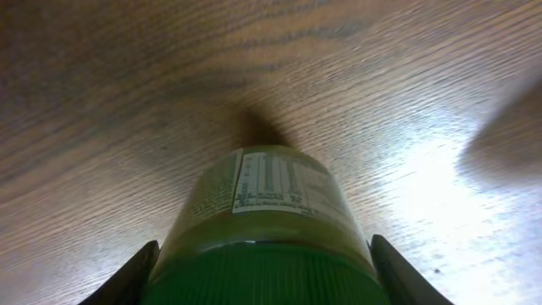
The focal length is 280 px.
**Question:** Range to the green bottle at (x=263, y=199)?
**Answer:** 0.074 m

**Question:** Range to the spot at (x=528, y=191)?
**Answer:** 0.143 m

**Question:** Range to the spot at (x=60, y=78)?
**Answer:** 0.126 m

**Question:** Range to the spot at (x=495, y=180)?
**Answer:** 0.141 m

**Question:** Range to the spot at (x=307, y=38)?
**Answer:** 0.118 m

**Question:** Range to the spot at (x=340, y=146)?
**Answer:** 0.135 m

